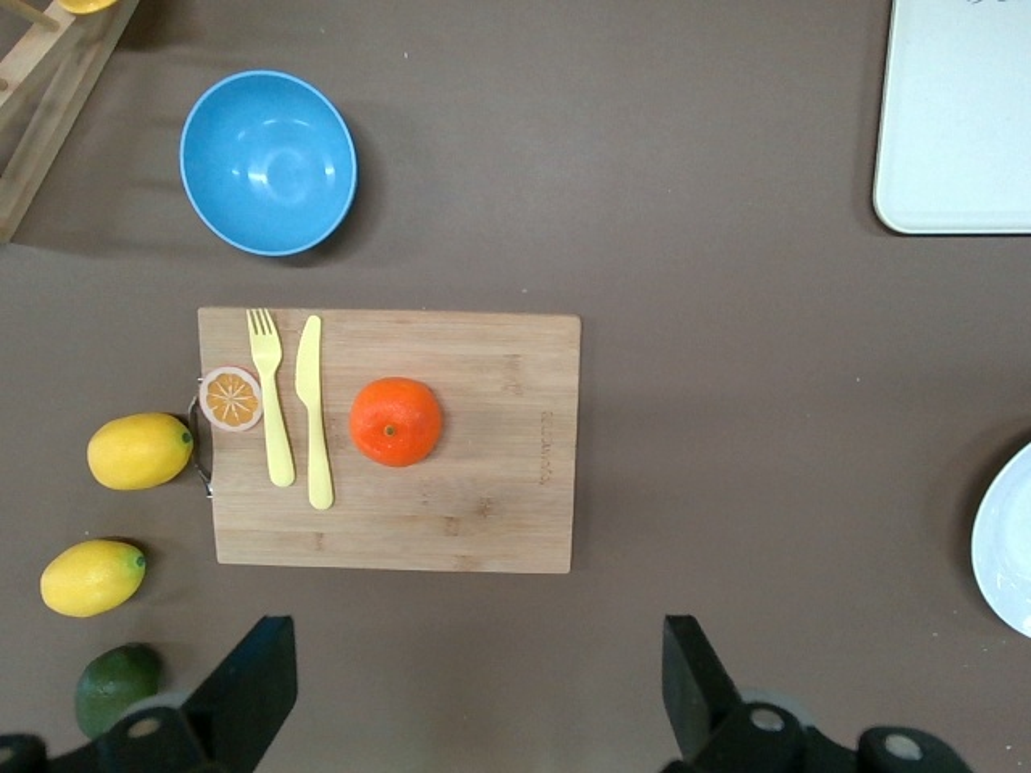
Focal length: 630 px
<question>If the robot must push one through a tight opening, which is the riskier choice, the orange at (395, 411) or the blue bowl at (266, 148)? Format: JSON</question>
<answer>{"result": "the blue bowl"}</answer>
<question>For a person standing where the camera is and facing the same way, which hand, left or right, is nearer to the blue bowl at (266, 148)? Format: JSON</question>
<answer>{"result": "left"}</answer>
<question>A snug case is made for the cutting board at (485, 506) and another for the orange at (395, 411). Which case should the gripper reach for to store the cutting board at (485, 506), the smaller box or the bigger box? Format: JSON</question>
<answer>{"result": "the bigger box"}</answer>
